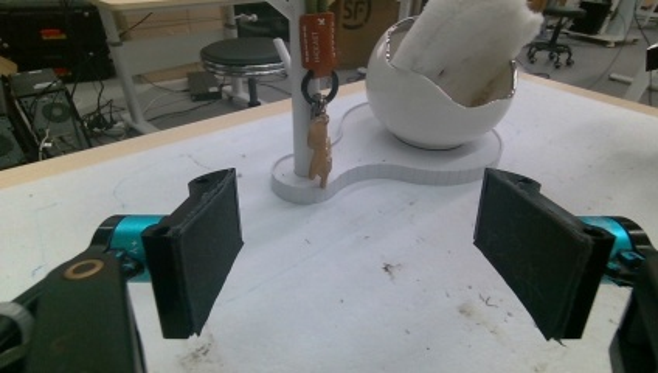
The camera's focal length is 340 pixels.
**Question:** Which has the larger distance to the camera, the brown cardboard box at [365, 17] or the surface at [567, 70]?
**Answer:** surface at [567, 70]

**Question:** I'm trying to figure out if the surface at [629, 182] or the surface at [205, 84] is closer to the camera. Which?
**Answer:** surface at [629, 182]

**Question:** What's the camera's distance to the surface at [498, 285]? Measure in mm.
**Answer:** 214

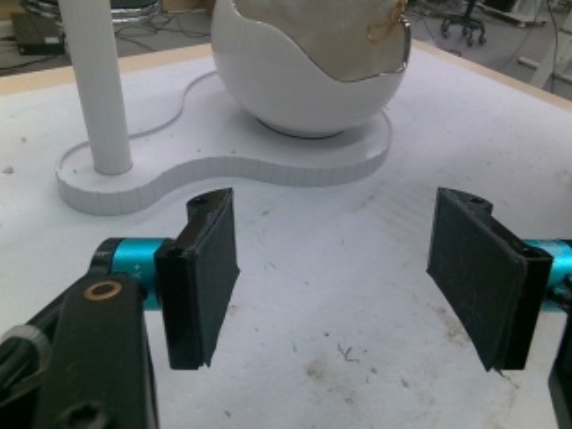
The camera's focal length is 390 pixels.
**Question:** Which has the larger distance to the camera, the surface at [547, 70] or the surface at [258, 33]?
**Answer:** surface at [547, 70]

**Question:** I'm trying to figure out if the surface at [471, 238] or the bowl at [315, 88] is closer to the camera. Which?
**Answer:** surface at [471, 238]

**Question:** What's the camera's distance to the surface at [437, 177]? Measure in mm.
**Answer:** 295

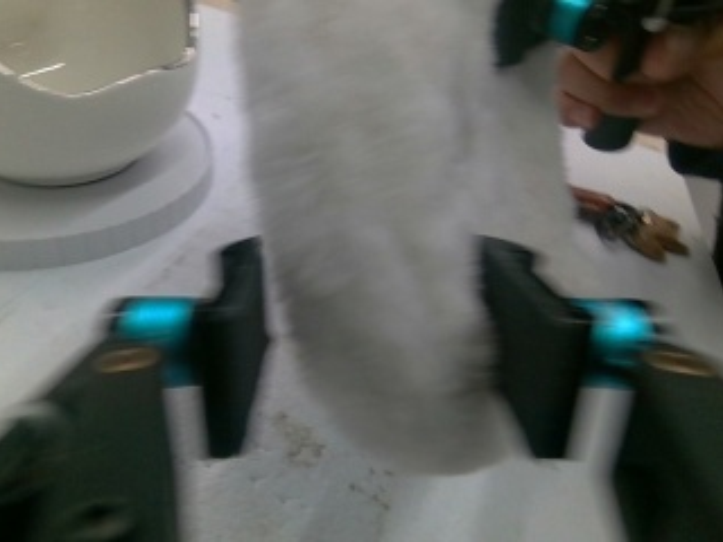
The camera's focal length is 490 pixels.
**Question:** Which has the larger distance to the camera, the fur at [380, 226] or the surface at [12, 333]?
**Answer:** surface at [12, 333]

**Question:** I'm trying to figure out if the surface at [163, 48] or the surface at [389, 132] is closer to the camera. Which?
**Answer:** surface at [389, 132]

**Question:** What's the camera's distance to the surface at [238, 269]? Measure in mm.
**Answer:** 92

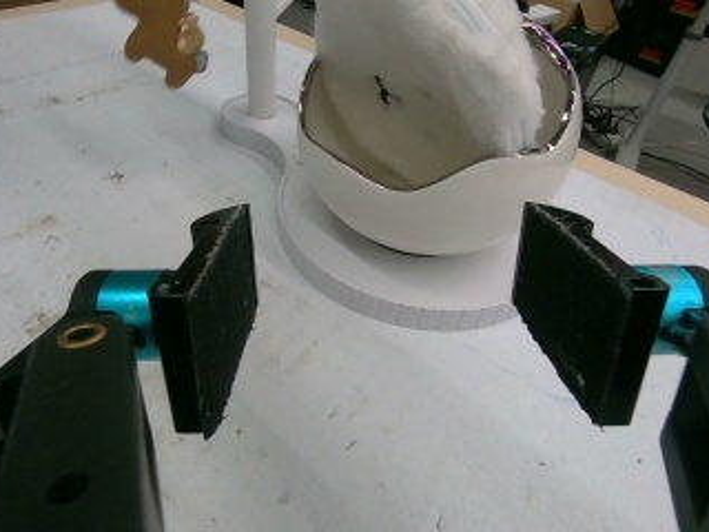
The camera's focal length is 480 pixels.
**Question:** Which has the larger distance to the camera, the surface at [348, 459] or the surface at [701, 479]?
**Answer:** surface at [348, 459]

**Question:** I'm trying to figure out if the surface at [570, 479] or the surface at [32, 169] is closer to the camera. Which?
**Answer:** surface at [570, 479]

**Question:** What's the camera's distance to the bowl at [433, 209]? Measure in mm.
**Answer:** 200

